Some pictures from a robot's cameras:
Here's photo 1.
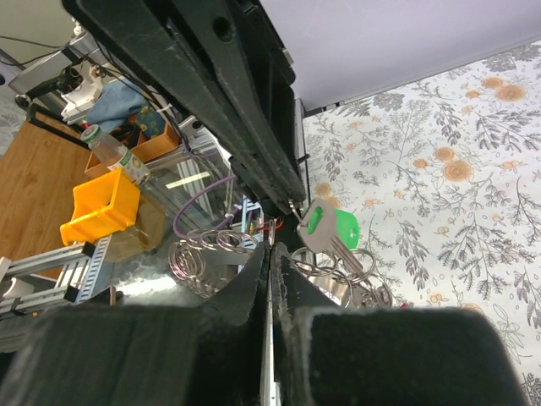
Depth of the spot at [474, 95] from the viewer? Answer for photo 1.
0.572 m.
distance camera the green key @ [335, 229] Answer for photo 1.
0.164 m.
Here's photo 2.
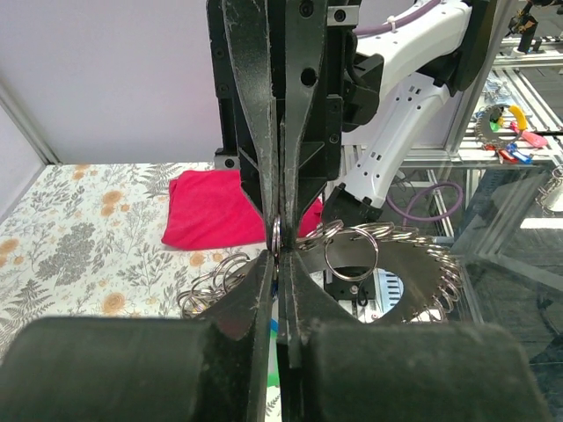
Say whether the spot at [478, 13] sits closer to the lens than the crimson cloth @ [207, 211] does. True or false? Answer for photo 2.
True.
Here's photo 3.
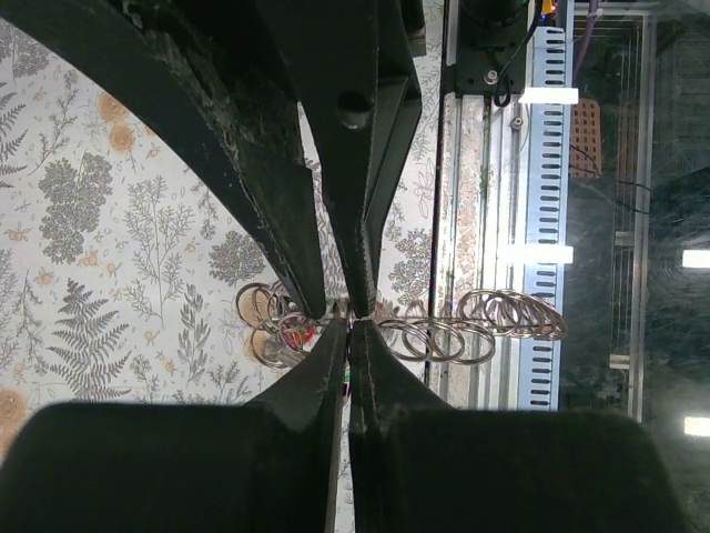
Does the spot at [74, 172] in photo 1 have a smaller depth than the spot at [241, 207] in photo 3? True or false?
False.
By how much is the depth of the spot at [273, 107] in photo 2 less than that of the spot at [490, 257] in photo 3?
0.286 m.
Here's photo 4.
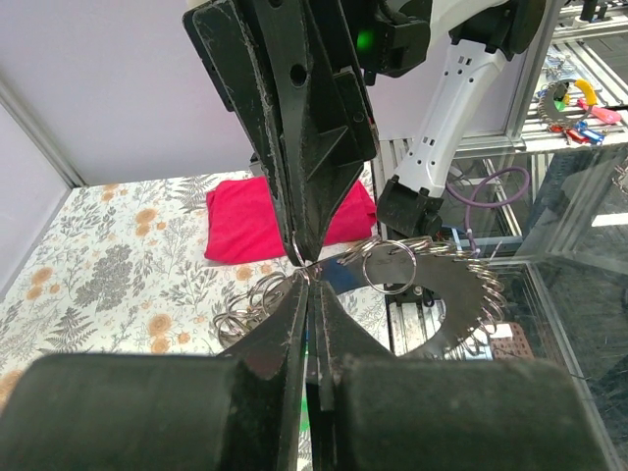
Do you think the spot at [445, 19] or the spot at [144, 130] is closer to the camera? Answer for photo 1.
The spot at [445, 19].
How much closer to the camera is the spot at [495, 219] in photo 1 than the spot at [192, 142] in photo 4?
0.423 m.
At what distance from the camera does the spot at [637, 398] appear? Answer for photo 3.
0.426 m.
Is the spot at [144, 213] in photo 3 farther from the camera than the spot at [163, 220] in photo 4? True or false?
False.
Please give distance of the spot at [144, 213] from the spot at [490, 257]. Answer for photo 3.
0.380 m.
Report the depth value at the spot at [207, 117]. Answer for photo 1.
0.146 m.
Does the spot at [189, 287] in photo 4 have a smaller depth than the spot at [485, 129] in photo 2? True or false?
True.
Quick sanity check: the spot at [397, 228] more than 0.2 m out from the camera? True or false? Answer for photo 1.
True.
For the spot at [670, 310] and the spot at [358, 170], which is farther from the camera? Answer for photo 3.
The spot at [670, 310].
